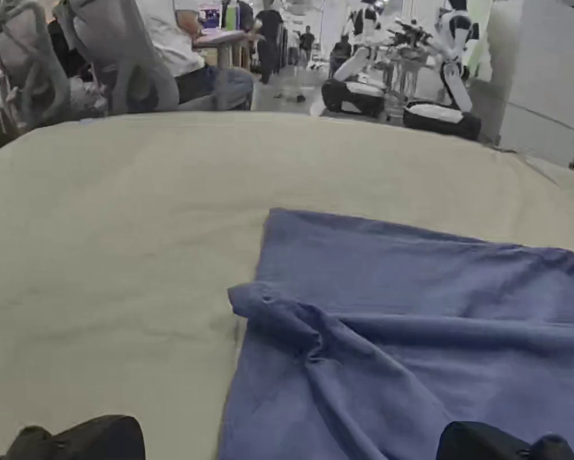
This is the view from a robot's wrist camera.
* **measured depth of pixel (105, 452) (m):** 0.060
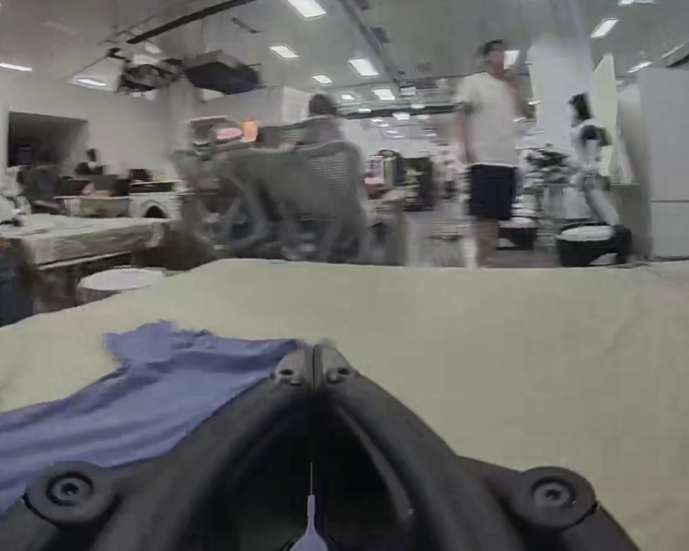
* **measured depth of pixel (237, 43) (m):** 6.535
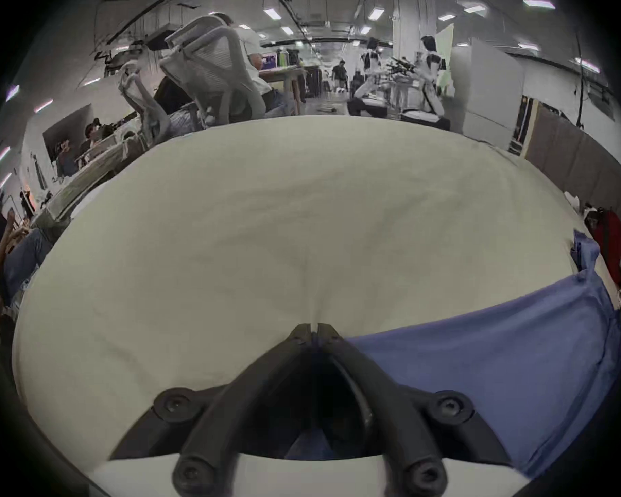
* **measured depth of pixel (168, 281) (m):** 0.155
